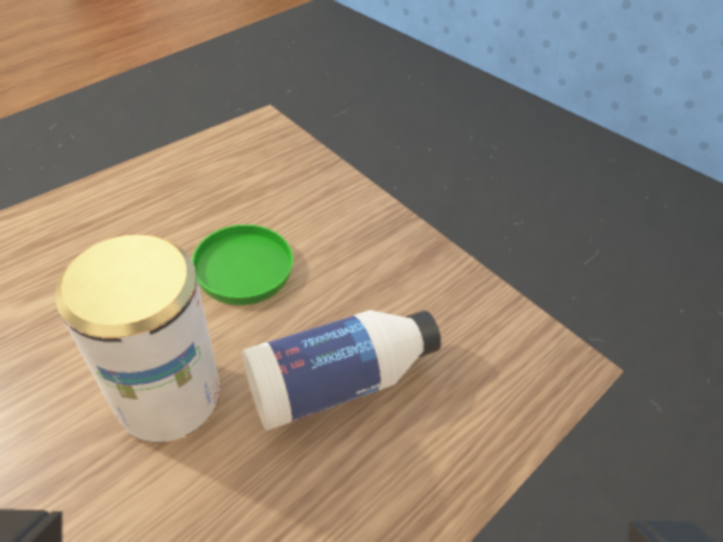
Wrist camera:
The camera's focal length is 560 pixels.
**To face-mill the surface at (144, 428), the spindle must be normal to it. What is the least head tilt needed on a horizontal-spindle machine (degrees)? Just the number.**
0

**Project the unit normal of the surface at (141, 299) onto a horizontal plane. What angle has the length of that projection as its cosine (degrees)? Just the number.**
90

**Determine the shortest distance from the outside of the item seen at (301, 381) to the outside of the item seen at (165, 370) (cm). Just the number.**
1.7

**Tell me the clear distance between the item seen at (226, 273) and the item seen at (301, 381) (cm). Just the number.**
5.8

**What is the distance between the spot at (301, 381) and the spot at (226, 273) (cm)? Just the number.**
14.3

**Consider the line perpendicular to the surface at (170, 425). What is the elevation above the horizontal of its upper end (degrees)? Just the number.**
0

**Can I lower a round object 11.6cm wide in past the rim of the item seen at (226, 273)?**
no

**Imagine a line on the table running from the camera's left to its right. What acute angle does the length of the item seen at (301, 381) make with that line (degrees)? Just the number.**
24

